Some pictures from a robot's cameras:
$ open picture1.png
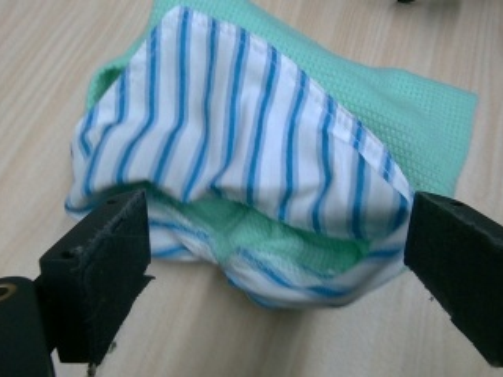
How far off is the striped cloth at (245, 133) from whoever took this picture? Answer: 5 inches
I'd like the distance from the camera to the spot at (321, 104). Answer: 5 inches
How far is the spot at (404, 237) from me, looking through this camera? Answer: 4 inches
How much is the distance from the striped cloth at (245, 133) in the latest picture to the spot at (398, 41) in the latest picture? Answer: 5 inches
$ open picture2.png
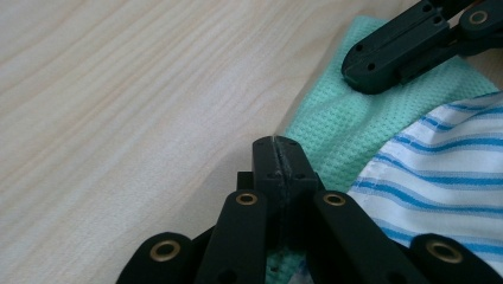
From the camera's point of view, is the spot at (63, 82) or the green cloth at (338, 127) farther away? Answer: The spot at (63, 82)
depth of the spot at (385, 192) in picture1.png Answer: 4 inches
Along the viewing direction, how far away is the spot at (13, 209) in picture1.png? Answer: 6 inches
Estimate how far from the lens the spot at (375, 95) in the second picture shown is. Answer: 5 inches
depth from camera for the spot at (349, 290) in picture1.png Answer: 5 inches
